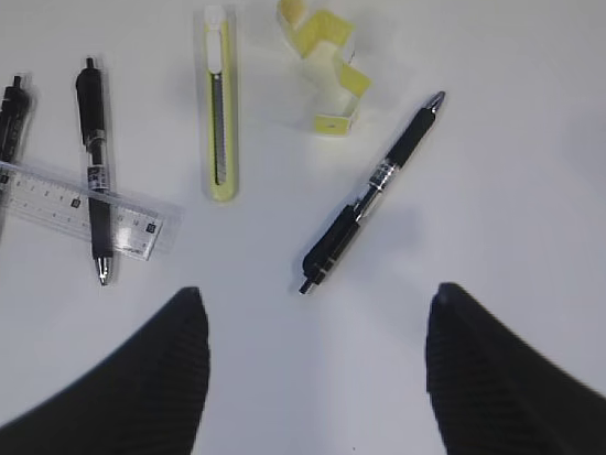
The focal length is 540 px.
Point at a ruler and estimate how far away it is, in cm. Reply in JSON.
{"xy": [41, 197], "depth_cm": 33.2}
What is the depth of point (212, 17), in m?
0.356
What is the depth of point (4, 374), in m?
0.323
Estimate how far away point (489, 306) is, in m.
0.306
